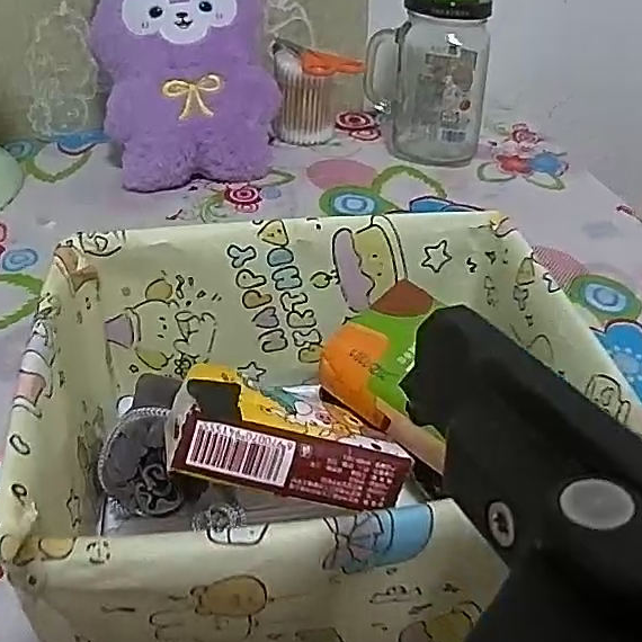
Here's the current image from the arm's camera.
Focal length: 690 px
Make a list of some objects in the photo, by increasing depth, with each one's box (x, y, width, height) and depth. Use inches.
1. brown snack box: [167, 364, 245, 147], 7.9 in
2. gray rolled item: [97, 373, 103, 145], 9.3 in
3. cotton swab container: [273, 41, 90, 104], 22.3 in

